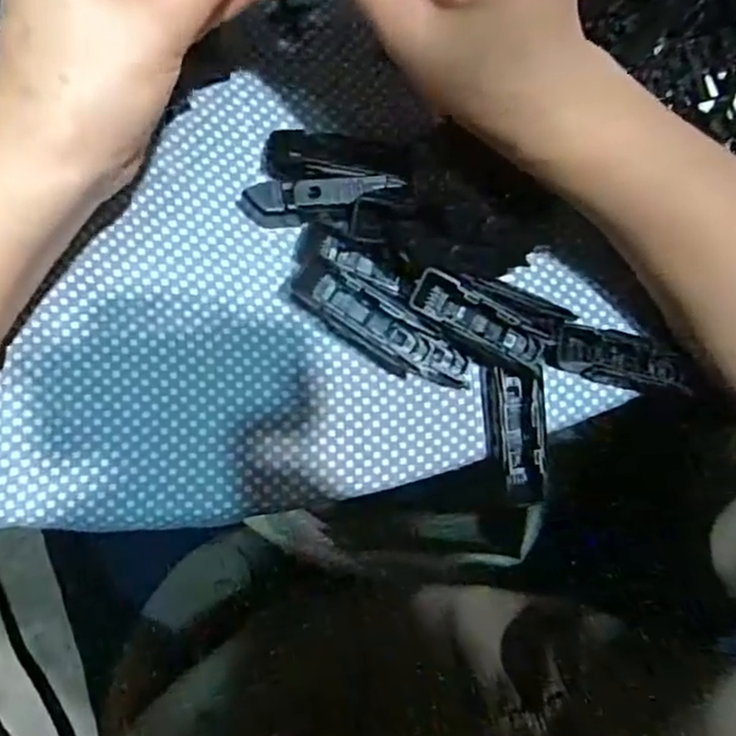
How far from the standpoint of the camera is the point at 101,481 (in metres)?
0.273

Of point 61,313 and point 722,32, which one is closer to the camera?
point 61,313

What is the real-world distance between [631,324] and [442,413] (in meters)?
0.099

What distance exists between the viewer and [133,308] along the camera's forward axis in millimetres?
282

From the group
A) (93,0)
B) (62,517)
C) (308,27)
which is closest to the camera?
(93,0)

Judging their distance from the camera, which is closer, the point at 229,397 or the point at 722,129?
the point at 229,397

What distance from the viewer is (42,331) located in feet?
0.899

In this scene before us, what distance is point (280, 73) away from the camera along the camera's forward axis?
0.304m

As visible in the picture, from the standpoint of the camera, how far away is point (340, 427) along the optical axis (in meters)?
0.289

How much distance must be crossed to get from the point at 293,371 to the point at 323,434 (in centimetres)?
3.0

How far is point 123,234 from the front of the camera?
0.284 m

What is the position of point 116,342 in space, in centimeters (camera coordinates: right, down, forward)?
(-10.7, -1.1, 27.9)

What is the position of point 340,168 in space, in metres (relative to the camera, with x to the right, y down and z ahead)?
(-0.013, -0.087, 0.289)

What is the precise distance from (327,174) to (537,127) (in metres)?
0.092

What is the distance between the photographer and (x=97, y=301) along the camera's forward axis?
28.0 centimetres

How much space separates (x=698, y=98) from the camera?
0.321 m

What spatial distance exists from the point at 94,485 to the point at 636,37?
31.5cm

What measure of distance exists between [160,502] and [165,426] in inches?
1.26

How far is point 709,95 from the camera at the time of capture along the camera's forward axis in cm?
32.0

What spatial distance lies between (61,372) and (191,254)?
0.243 feet

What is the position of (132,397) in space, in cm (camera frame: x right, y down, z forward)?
(-10.0, 1.2, 27.8)

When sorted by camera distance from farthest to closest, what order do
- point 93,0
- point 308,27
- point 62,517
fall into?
point 308,27
point 62,517
point 93,0

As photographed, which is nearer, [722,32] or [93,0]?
[93,0]
